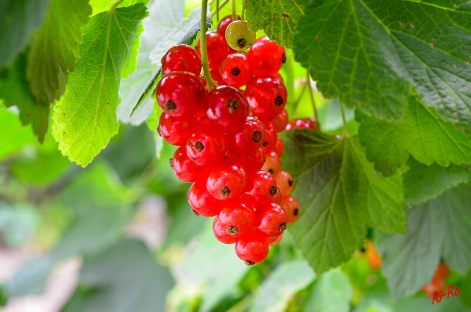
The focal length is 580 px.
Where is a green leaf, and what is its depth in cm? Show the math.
Pixel: (97, 83)
Edges: (70, 159), (124, 7)
Span in pixels = sqrt((124 - 70)^2 + (159 - 7)^2) = 161 px
Physical span ≈ 3.3 cm
Distance from the camera = focal length * physical span / span in pixels = 580 * 3.3 / 161 = 11.9 cm
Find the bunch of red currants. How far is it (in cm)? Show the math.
Pixel: (231, 136)
Edges: (211, 32), (254, 264)
Span in pixels = sqrt((254 - 211)^2 + (264 - 32)^2) = 236 px
Physical span ≈ 4.4 cm
Distance from the camera = focal length * physical span / span in pixels = 580 * 4.4 / 236 = 10.8 cm
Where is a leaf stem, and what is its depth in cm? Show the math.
Pixel: (312, 100)
Edges: (307, 68), (319, 129)
Span in pixels = sqrt((319 - 307)^2 + (129 - 68)^2) = 62 px
Physical span ≈ 1.6 cm
Distance from the camera = focal length * physical span / span in pixels = 580 * 1.6 / 62 = 15.0 cm
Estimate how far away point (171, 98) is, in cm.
10.3
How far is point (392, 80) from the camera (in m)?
0.104
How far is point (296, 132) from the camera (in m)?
0.138
